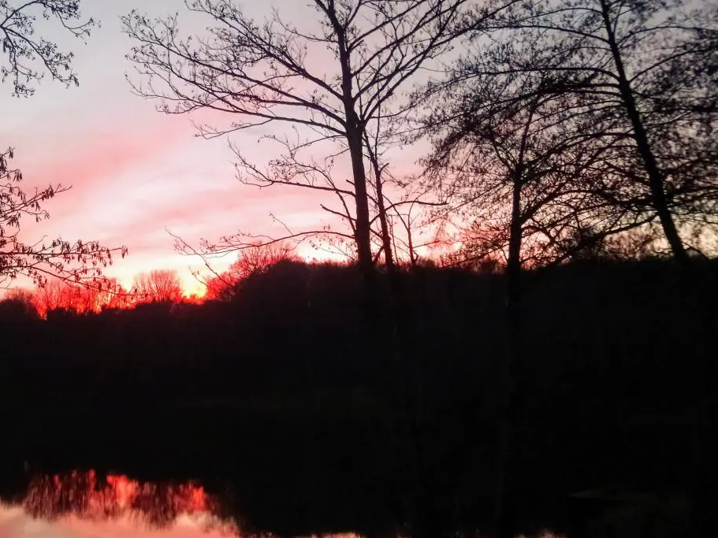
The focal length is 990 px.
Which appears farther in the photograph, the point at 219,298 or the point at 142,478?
the point at 142,478

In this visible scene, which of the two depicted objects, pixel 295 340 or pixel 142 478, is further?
pixel 295 340

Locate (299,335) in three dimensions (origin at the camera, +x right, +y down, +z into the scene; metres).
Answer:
(-2.84, 3.13, 47.29)

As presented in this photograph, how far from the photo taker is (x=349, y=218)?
1106 centimetres

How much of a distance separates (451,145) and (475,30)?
1.28 m

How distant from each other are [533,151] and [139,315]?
42.6 m

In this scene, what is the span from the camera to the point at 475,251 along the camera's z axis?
1173 cm

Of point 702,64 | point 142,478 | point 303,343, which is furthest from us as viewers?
point 303,343

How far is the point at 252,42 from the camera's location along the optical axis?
10879 millimetres

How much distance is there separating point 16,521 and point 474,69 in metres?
19.0

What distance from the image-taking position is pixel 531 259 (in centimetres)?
1177

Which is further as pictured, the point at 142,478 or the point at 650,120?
the point at 142,478

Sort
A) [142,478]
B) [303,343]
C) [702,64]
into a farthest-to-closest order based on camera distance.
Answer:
[303,343]
[142,478]
[702,64]

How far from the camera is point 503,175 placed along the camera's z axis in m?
11.3

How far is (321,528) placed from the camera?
22.6 m

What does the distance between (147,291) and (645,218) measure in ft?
20.4

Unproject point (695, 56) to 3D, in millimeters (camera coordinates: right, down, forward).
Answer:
(3480, -2232, 10762)

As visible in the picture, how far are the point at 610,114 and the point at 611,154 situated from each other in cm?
43

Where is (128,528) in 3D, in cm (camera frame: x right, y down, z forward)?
(-568, 637, 2424)

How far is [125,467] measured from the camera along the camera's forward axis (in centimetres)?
3406

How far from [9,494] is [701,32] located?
24.6m

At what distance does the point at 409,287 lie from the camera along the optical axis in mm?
12754

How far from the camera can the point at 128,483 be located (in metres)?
30.9
